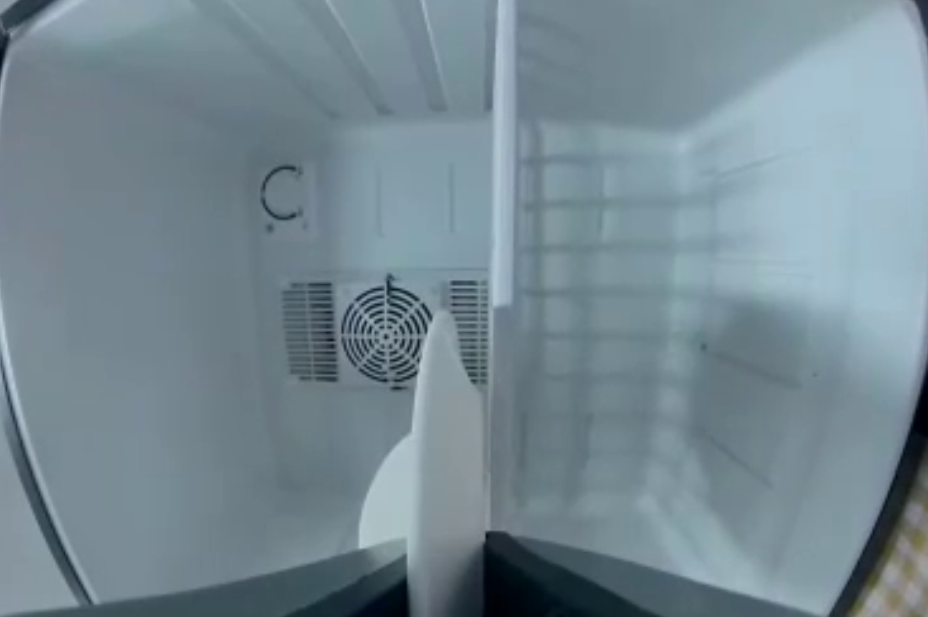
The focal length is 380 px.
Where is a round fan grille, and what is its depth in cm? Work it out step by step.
Position in the image: (385, 322)
Edge pixels: (372, 377), (394, 286)
Size in pixels = √((394 - 372)² + (377 - 286)²) = 94 px
Physical size ≈ 7.8 cm
Depth = focal length · physical size / size in pixels = 380 · 7.8 / 94 = 31.5 cm
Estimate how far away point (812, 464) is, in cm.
15.5
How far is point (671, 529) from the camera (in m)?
0.29
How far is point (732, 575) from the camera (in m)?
0.20
